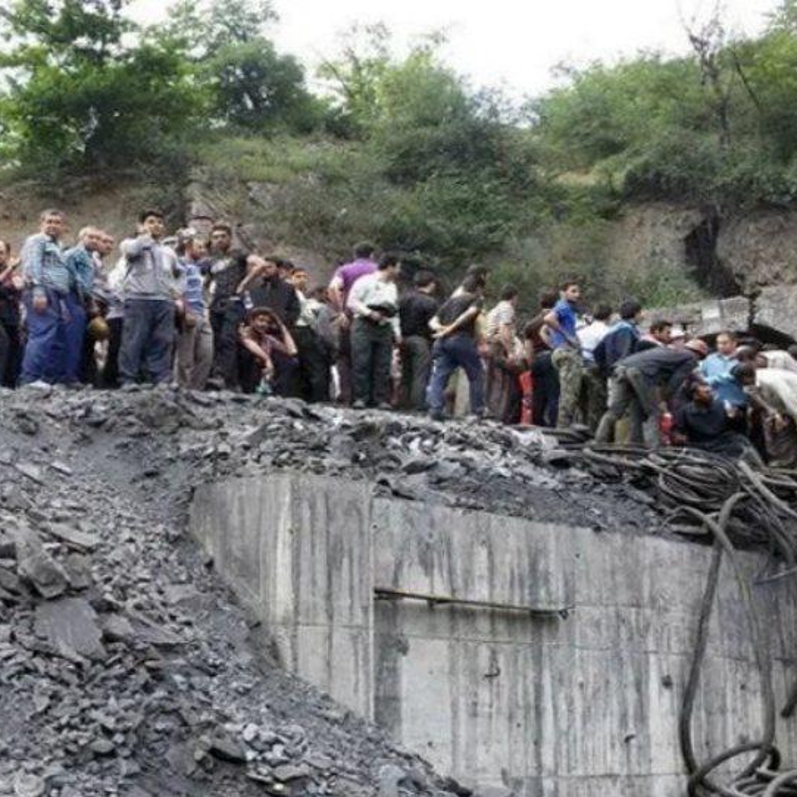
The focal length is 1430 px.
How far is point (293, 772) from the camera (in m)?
7.25
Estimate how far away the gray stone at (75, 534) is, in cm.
867.2
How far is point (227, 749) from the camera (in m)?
7.16
